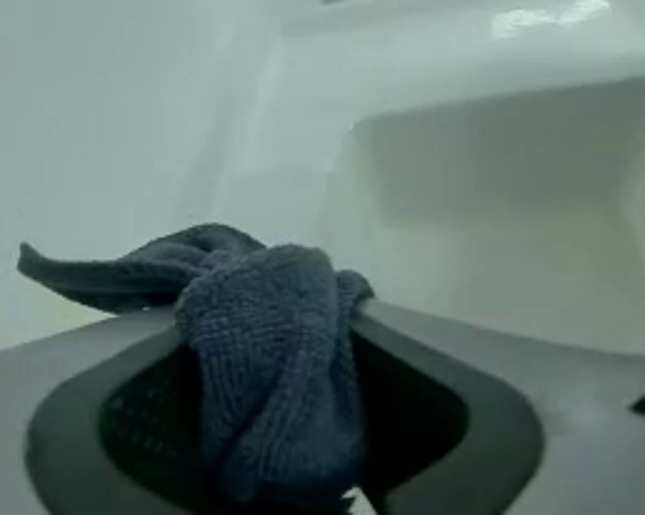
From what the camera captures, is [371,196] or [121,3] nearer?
[121,3]

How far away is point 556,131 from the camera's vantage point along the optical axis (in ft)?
1.038

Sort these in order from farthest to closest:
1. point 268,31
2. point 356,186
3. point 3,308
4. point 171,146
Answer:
point 268,31
point 356,186
point 171,146
point 3,308

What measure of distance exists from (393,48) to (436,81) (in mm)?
70

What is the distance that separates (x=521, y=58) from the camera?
0.312 meters

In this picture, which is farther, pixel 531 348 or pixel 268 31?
pixel 268 31

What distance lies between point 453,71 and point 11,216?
0.370 metres

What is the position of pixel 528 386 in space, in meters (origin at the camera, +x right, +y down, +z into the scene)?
(0.039, 0.026, 0.073)

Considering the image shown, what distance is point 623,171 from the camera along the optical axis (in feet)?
1.061

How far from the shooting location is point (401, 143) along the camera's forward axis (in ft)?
1.107

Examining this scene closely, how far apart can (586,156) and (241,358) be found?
1.226ft

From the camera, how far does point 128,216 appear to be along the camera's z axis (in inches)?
9.18

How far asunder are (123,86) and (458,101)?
28.3 centimetres

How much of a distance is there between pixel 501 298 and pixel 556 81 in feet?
0.660

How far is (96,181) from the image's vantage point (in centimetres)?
20.3

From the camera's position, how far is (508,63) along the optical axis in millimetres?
313

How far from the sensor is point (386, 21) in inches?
14.85

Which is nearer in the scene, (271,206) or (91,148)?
(91,148)

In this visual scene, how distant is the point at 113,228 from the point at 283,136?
0.583 feet

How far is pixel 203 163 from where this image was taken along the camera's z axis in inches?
12.03

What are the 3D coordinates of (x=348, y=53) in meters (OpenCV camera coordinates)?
(0.034, -0.217, 0.368)

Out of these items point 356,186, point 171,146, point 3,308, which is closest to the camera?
point 3,308

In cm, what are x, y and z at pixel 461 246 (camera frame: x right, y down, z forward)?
(13.0, -0.6, 36.0)
